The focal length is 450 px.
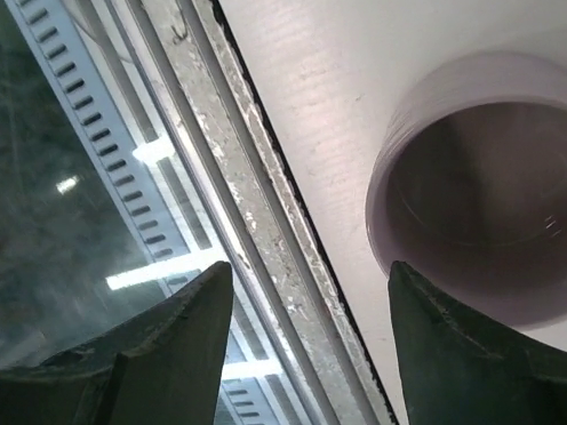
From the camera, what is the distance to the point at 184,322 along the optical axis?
3.76 inches

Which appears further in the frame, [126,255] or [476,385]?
[126,255]

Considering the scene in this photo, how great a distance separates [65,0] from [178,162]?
112 millimetres

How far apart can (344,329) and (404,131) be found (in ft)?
0.57

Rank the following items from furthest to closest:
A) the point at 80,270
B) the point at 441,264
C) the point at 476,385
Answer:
the point at 80,270 > the point at 441,264 > the point at 476,385

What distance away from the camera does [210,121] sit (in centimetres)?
26.6

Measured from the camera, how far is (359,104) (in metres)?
0.23

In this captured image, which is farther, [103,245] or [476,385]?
[103,245]

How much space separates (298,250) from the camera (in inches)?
11.16

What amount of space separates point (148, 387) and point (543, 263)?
164 millimetres

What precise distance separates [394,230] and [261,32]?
0.13 m

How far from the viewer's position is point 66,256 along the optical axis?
1.157ft

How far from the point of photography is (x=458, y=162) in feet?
0.72

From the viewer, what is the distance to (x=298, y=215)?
26.8 centimetres

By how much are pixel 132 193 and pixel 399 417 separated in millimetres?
238

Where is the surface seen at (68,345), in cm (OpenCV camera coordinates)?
(-18.5, 11.5, 39.5)

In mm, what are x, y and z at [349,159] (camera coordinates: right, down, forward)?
(36, -29, 244)

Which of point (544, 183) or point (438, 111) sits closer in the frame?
point (438, 111)

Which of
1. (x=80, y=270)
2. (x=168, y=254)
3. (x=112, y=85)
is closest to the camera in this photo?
(x=112, y=85)

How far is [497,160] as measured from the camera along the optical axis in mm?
213

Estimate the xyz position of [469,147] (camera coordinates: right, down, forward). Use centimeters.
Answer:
(9.2, -3.2, 21.5)

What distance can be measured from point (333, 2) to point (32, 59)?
7.80 inches

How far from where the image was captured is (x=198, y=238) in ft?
0.99
